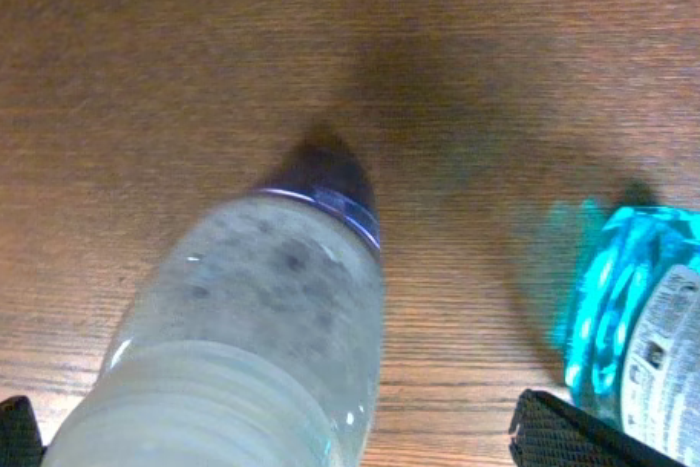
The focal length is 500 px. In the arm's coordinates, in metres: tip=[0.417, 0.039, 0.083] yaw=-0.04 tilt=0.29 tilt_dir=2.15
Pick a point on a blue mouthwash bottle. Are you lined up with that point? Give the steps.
Blue mouthwash bottle: pixel (668, 320)
Where the gripper would land: (323, 283)
Gap right in the image ~ 0.090 m
Gap up in the image ~ 0.011 m (measured parallel to the ground, though from here the point appears below the landing spot)
Image right, in the arm's axes = (cos(yaw), sin(yaw)) = (cos(-0.04), sin(-0.04)) = (0.999, -0.040)
Image up, in the arm's axes = (-sin(yaw), cos(yaw)) = (0.040, 0.999)
Move = gap right * image right + gap up * image up = 0.090 * (0.999, -0.040) + 0.011 * (0.040, 0.999) = (0.090, 0.007) m
Goal = tip + move = (0.417, 0.039) + (0.090, 0.007) = (0.507, 0.046) m
Length of the move = sqrt(0.090**2 + 0.007**2) = 0.090 m
Lined up (within 0.02 m)? 0.090 >= 0.02, so no
